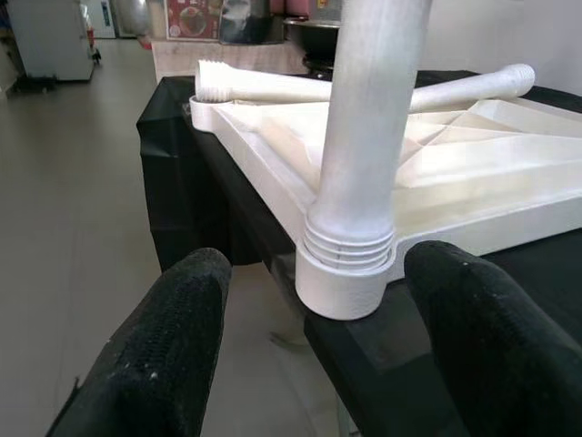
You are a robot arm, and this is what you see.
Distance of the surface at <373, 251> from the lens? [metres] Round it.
0.18

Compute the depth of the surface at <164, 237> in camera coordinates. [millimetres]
821

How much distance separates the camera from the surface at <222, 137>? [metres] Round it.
0.41

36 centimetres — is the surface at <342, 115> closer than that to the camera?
yes

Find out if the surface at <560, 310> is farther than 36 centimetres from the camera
no

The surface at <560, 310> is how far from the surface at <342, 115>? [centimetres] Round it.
18

